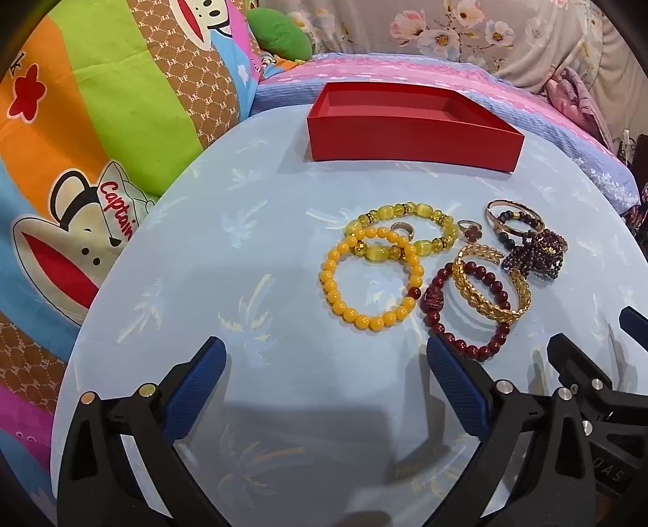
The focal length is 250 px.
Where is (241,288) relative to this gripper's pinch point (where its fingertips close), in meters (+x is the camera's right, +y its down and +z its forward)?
(-0.052, -0.019, 0.019)

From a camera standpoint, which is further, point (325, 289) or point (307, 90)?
point (307, 90)

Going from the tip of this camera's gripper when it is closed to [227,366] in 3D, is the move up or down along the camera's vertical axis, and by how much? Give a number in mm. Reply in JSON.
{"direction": "down", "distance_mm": 20}

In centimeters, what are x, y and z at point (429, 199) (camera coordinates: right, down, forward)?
(8.8, -5.3, 19.1)

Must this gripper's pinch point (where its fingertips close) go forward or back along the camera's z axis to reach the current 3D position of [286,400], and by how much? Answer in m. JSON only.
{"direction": "back", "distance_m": 0.025}

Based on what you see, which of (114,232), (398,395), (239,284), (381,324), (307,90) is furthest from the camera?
(307,90)

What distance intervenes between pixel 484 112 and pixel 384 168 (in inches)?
8.25

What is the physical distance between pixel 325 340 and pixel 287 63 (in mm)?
896

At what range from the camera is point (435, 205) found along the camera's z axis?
0.186 meters

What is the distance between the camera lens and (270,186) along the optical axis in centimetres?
22.0

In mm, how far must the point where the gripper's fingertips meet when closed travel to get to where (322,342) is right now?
9

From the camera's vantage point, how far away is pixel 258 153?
0.275 metres

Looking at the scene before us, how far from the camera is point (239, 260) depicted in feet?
0.540

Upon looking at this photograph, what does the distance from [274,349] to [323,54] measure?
1.292 metres

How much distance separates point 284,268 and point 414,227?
0.097 m

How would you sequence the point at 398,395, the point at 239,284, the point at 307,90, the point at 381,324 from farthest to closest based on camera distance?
the point at 307,90 > the point at 239,284 > the point at 381,324 > the point at 398,395

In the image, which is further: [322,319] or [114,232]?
[114,232]

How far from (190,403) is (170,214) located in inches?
7.83

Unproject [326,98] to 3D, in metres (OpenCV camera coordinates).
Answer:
(0.004, -0.272, 0.347)

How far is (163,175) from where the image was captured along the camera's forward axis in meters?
0.258

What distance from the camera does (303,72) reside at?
0.542 metres

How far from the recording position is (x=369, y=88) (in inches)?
14.01

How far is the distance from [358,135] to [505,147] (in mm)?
164

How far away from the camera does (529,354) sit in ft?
0.331

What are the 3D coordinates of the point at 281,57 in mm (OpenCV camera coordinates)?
(-160, -773, 689)

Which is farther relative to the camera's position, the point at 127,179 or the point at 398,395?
the point at 127,179

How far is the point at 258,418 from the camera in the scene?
0.099 metres
